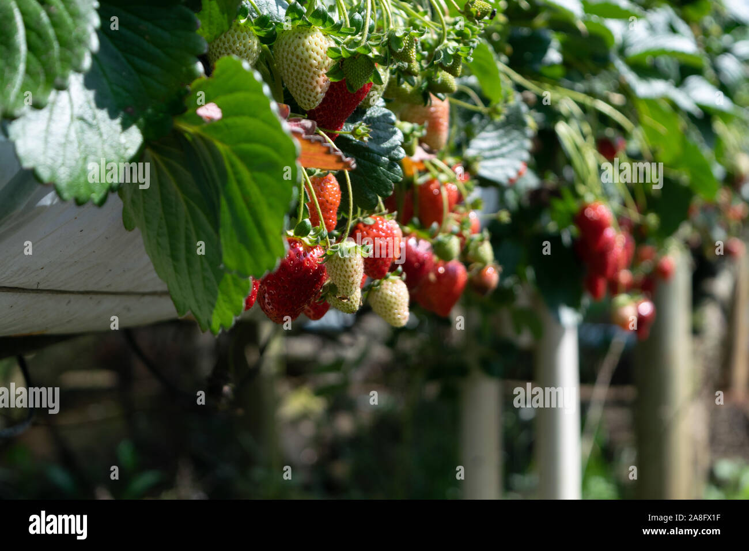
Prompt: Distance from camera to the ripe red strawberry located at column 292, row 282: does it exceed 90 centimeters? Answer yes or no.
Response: No.

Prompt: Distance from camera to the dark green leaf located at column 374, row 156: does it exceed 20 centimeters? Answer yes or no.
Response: Yes.

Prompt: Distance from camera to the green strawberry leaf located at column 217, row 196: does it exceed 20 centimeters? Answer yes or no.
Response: Yes.

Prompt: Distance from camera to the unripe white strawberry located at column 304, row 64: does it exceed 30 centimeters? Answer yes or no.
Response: Yes.

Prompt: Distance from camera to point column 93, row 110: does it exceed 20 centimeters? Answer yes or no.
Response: Yes.

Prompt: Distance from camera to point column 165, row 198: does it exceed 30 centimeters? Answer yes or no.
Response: Yes.

